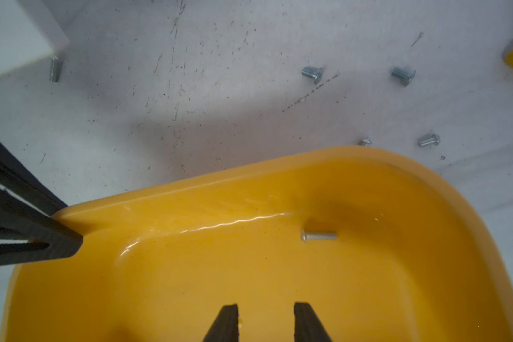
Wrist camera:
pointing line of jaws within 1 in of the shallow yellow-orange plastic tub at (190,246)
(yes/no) no
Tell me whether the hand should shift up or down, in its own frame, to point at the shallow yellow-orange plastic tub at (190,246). down
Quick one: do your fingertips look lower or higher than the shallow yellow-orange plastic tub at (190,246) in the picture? lower
